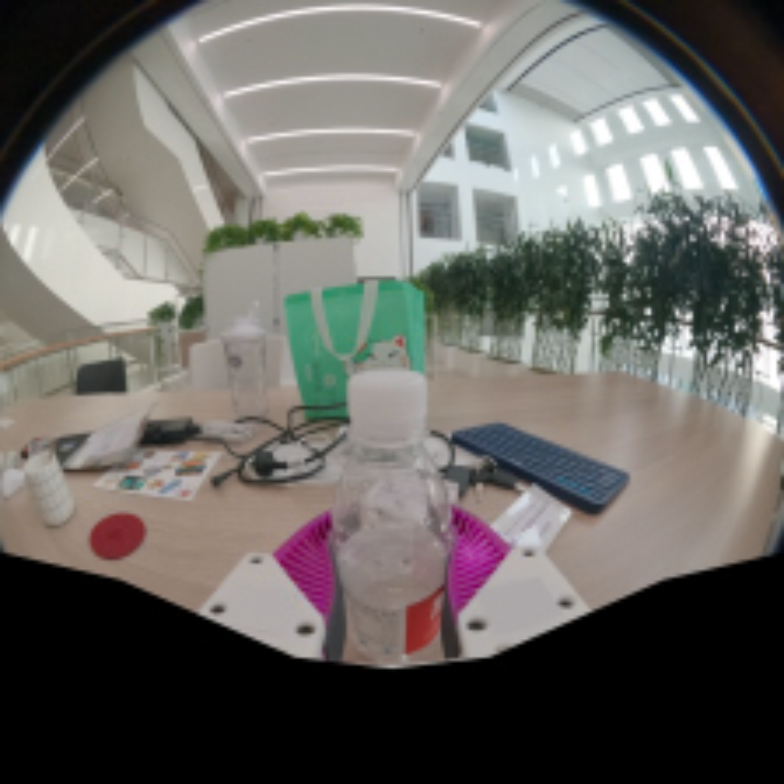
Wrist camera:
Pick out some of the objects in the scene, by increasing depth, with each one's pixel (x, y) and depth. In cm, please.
white plastic packet: [537, 516], 24.5 cm
blue keyboard: [586, 484], 29.7 cm
sticker sheet: [148, 474], 32.3 cm
green shopping bag: [337, 334], 53.0 cm
green potted plant: [561, 271], 220.6 cm
green potted plant: [232, 236], 238.9 cm
green potted plant: [267, 229], 248.1 cm
green potted plant: [299, 225], 253.7 cm
green potted plant: [166, 341], 258.0 cm
green potted plant: [337, 225], 260.6 cm
green potted plant: [190, 320], 261.3 cm
green potted plant: [467, 274], 374.2 cm

